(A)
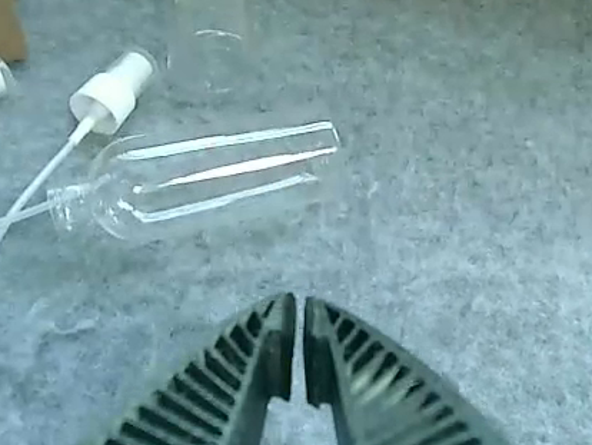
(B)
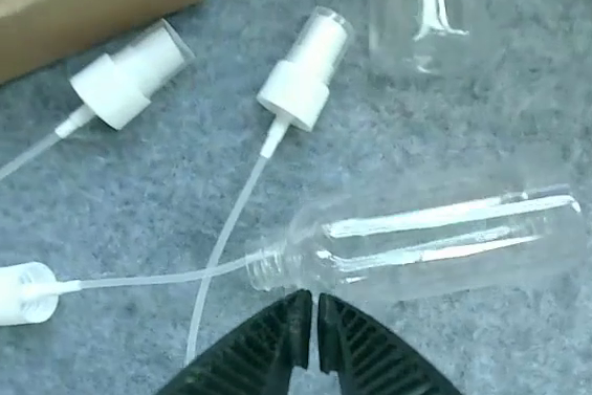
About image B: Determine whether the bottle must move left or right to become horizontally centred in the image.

left

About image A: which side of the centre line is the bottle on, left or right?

left

